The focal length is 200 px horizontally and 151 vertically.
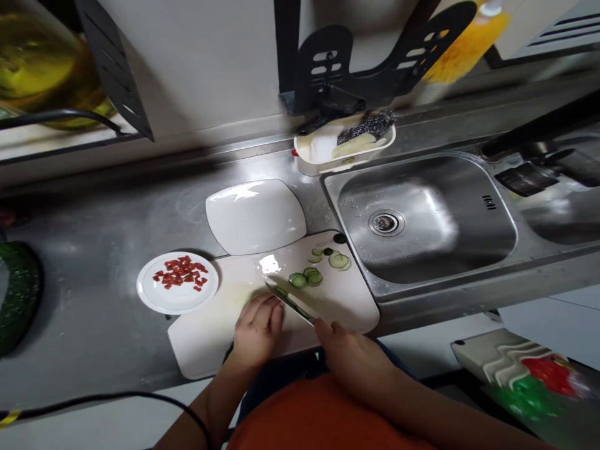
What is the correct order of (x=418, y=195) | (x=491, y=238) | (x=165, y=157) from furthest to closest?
1. (x=418, y=195)
2. (x=491, y=238)
3. (x=165, y=157)

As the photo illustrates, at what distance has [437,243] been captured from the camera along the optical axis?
61.2cm

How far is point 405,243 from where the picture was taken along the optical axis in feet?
2.03

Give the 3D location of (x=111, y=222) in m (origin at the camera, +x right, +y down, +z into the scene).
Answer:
(-0.393, -0.007, 0.395)

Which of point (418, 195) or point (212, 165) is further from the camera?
point (418, 195)

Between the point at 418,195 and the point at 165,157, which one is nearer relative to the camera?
the point at 165,157

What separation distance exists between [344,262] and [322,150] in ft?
0.93

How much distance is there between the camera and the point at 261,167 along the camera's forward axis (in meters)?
0.42

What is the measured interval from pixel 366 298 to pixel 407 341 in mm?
1280

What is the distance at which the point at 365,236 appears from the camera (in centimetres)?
61.3

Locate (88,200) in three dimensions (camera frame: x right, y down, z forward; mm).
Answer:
(-438, -66, 390)

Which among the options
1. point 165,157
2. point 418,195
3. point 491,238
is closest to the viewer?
point 165,157

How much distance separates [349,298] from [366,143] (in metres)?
0.38

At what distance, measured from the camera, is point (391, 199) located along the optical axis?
24.46 inches

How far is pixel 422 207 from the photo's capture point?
0.61m

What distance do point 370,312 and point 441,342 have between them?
4.605 ft

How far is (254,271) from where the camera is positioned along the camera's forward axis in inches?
15.48

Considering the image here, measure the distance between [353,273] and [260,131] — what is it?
394 mm

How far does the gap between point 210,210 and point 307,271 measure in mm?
248

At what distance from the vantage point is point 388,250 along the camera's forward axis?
0.61 metres

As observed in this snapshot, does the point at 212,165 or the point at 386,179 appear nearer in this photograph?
the point at 212,165

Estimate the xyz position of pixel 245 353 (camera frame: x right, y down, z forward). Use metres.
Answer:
(-0.079, 0.245, 0.291)

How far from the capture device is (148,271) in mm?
362
